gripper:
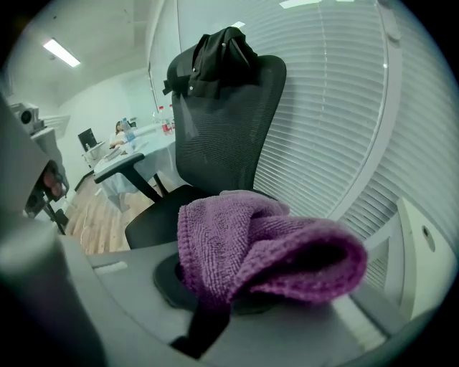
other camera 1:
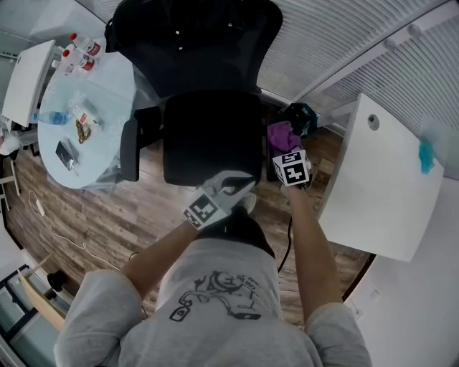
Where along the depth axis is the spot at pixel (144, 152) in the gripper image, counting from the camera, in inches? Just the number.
20.2

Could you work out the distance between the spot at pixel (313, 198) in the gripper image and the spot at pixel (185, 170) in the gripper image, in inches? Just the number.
23.5

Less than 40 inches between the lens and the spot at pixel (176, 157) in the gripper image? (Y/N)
Y

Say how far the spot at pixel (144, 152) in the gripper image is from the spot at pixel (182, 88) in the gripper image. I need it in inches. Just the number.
15.7

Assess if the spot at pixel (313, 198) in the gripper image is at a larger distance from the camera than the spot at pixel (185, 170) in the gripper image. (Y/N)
N

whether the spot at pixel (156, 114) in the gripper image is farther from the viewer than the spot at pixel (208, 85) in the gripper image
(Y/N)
Y

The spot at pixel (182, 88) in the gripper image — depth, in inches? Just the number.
14.1

